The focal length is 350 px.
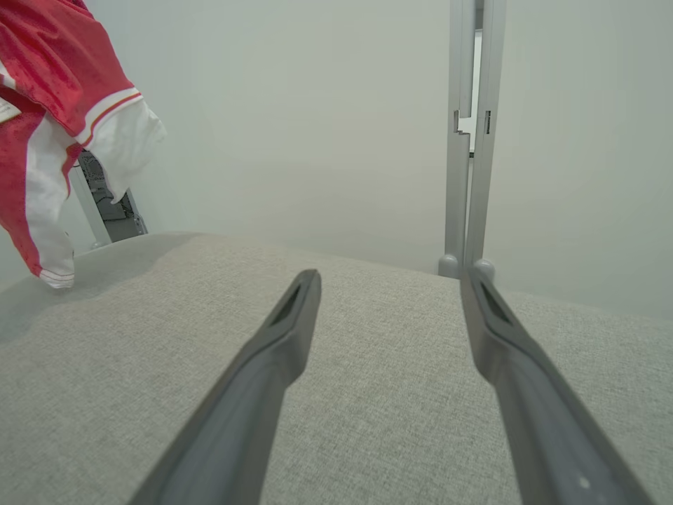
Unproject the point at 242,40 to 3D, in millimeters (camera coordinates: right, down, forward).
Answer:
(-188, -425, 706)

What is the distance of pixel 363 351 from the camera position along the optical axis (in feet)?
0.796

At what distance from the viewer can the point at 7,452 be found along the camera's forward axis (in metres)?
0.208

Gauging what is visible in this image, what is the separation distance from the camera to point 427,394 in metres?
0.201

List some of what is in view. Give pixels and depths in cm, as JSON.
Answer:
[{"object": "pale wall", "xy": [630, 139], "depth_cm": 43.0}]

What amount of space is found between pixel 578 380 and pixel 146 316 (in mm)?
340

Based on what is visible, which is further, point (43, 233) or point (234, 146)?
point (234, 146)

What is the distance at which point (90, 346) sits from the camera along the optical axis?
29.0 cm

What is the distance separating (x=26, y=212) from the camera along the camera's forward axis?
0.335m

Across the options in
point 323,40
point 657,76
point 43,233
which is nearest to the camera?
point 43,233

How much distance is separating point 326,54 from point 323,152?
17.8 centimetres

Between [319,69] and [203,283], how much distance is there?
0.472 metres

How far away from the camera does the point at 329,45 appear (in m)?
0.614

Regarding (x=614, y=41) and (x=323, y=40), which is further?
(x=323, y=40)

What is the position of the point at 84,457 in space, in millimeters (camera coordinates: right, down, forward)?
(-136, 111, 197)

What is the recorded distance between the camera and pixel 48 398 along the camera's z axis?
243mm

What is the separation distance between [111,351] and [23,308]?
17.2cm

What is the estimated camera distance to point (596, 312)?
0.268 m
